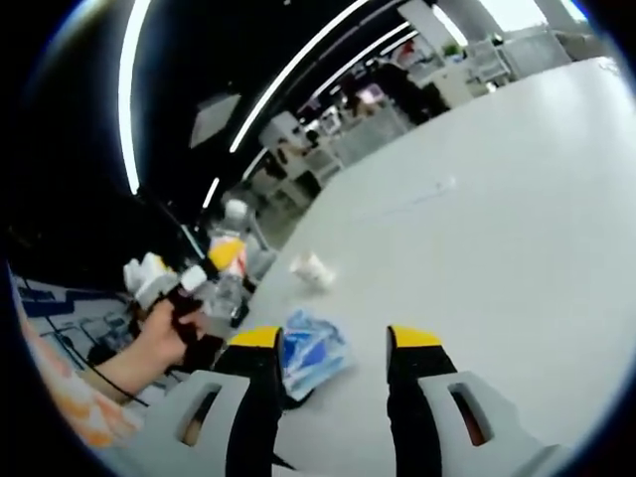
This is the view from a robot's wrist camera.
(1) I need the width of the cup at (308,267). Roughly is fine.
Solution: Approximately 6 centimeters.
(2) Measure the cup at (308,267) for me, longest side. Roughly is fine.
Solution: Somewhere around 10 centimeters.
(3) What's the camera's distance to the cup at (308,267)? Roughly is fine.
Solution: Somewhere near 43 centimeters.
